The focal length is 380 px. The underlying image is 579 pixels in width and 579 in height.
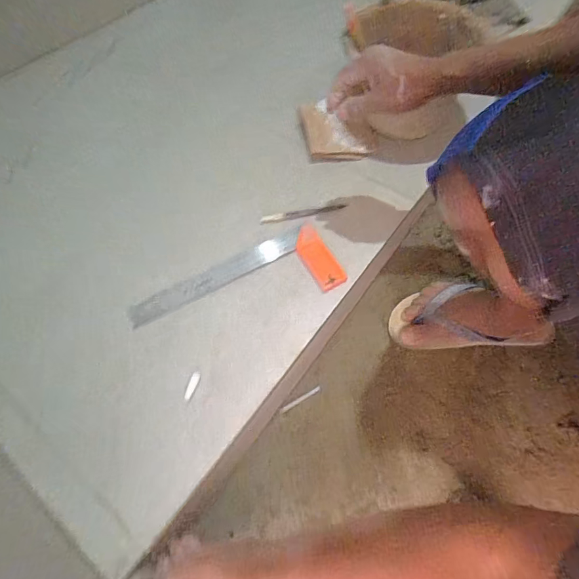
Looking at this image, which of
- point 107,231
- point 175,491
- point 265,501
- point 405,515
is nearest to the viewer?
point 405,515

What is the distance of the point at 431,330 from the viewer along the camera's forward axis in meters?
0.59

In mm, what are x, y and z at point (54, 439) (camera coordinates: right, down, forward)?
(-285, 181, 502)

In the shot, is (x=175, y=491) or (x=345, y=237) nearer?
(x=175, y=491)

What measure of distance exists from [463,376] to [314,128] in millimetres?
493

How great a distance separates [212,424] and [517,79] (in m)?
0.55

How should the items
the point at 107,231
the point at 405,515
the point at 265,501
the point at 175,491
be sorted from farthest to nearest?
the point at 107,231, the point at 265,501, the point at 175,491, the point at 405,515

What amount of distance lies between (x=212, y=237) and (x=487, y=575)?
513mm

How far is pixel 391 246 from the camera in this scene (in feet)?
2.02

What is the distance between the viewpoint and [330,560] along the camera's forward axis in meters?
0.34

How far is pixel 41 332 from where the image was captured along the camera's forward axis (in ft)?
1.83

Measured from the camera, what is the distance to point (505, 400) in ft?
1.83

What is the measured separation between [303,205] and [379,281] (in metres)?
0.19

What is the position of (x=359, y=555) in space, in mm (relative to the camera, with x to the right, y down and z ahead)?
(60, 223, 333)

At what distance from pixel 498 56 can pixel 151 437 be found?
597 mm

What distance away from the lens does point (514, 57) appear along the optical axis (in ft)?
1.21

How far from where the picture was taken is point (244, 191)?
0.64 metres

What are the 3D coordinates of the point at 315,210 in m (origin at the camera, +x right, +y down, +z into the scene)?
(0.045, -0.137, 0.632)

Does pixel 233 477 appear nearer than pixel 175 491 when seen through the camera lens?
No

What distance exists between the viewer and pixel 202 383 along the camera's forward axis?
514 millimetres

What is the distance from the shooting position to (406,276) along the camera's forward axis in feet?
2.15

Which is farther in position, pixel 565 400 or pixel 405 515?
pixel 565 400

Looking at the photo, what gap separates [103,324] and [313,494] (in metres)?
0.38
